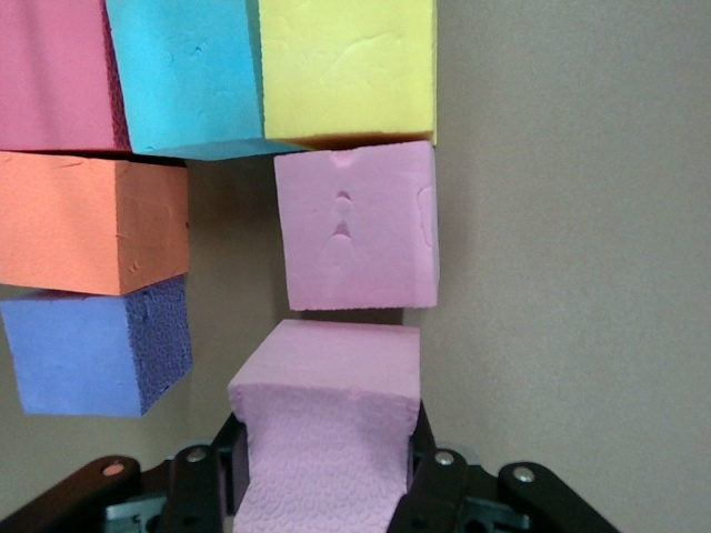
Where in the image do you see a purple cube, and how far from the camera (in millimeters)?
(94, 350), 197 millimeters

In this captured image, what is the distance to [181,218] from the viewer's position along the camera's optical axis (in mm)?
233

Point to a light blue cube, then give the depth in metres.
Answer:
[187, 72], 0.164 metres

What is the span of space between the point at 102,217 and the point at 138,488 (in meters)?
0.120

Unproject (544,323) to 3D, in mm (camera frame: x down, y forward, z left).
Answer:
(26, 211, -91)

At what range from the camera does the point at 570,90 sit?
19.0 cm

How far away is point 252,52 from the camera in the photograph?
159 millimetres

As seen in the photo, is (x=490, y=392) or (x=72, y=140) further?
(x=490, y=392)

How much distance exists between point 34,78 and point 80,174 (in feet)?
0.139

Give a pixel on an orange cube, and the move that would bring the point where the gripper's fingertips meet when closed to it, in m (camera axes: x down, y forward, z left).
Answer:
[90, 220], offset (-0.084, 0.019, 0.105)

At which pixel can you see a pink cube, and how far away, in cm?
(326, 426), 12.7 cm

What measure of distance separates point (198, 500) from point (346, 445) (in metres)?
0.048

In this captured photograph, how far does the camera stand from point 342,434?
0.417 ft

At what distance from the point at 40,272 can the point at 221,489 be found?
0.151 metres

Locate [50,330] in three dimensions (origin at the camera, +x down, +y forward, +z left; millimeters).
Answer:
(27, 196, 142)

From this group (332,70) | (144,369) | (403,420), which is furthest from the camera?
(144,369)

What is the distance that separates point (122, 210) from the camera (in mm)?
185

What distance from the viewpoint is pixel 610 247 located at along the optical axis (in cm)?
19.9

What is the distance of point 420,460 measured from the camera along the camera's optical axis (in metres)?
0.120

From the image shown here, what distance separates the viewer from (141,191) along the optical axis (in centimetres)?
19.7

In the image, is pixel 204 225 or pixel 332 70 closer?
pixel 332 70
